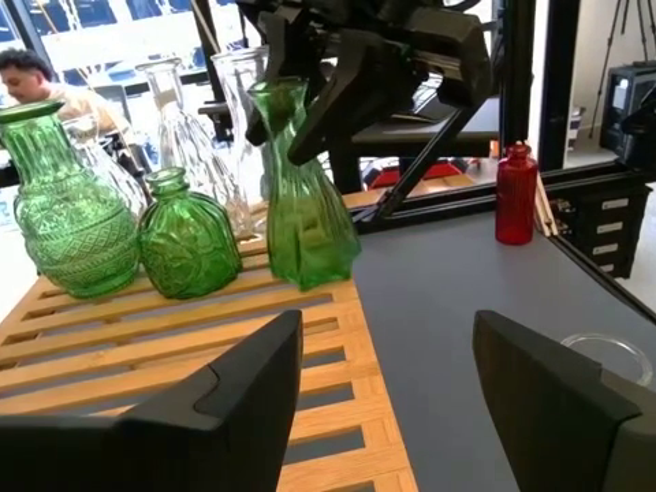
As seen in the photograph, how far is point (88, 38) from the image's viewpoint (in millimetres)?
2854

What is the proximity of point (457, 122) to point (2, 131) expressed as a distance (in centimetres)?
55.0

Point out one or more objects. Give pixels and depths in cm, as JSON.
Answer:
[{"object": "tall fluted green vase", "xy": [301, 192], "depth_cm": 27.3}, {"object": "large ribbed green vase", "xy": [59, 205], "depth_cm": 29.6}, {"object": "red bottle-shaped vase", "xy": [515, 192], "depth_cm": 58.8}, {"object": "squat round green vase", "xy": [183, 239], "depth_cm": 29.3}]

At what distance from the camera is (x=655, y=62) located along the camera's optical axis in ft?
9.748

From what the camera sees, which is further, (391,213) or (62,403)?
(391,213)

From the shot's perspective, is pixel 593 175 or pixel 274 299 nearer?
pixel 274 299

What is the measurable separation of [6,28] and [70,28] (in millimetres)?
370

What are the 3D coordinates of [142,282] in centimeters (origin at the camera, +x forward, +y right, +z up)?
(33.6, -13.9, -2.7)

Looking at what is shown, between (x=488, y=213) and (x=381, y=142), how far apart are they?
355mm

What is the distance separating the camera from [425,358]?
45.1cm

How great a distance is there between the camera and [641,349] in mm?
415

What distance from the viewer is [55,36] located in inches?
111.42

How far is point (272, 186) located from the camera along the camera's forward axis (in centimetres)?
27.9

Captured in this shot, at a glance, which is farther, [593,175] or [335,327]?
[593,175]

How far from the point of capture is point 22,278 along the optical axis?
8.601 feet

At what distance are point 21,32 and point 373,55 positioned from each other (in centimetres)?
343.1

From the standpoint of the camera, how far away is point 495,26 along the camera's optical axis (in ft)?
2.019

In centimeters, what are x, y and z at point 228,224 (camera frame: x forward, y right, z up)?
(32.0, -7.1, 1.5)
